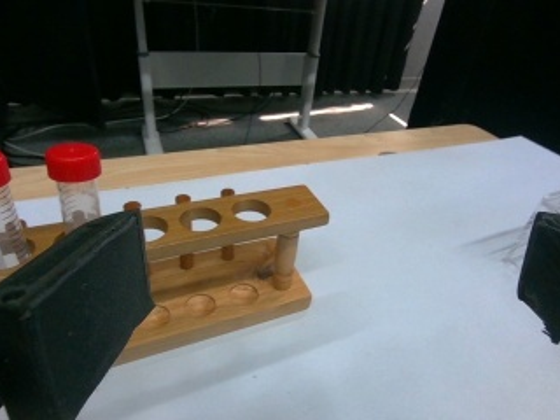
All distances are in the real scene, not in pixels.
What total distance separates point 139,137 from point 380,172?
1537 mm

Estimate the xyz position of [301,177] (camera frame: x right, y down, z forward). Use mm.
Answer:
(25, -36, 427)

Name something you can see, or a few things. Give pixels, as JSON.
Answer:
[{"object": "wooden rack", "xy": [216, 254]}]

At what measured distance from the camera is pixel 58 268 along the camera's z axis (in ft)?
0.214

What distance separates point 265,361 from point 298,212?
0.318ft

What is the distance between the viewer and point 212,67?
5.419 feet

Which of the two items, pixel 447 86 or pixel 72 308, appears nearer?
pixel 72 308

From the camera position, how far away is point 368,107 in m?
2.370

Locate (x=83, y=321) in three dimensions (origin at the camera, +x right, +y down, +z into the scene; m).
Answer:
(-0.035, 0.020, 0.068)

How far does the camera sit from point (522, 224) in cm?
39.5

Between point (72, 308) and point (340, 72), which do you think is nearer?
point (72, 308)

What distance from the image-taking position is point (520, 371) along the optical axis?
249 mm

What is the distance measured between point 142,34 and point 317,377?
152.3 centimetres

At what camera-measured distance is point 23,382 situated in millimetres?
60

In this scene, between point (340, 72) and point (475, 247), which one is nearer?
point (475, 247)

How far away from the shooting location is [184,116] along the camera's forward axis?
1.972m

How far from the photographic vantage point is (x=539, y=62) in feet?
3.653

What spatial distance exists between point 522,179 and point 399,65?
2.289 metres
